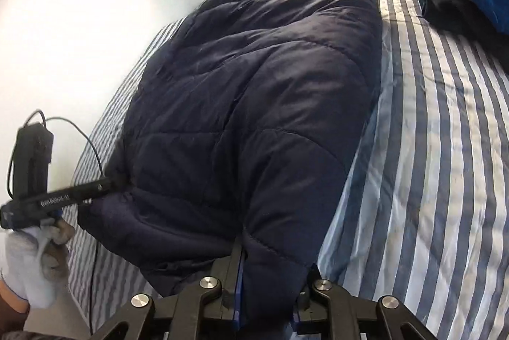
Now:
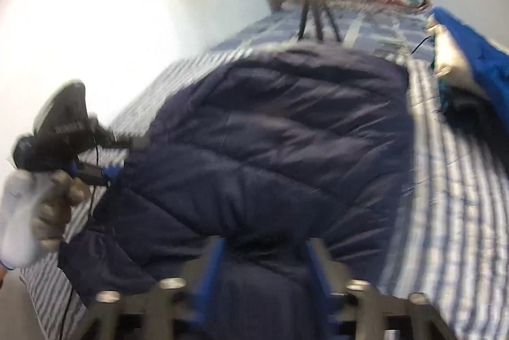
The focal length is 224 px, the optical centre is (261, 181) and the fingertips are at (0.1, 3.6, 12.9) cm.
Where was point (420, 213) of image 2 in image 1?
[409, 99]
